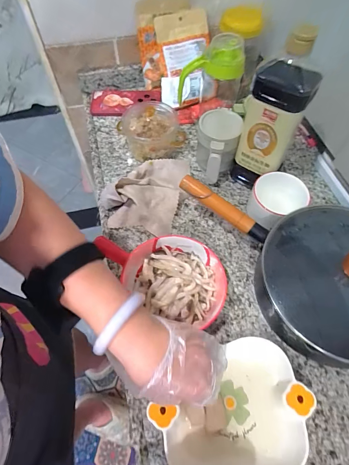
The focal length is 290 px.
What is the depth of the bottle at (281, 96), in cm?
45.9
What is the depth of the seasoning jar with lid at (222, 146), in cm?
54.5
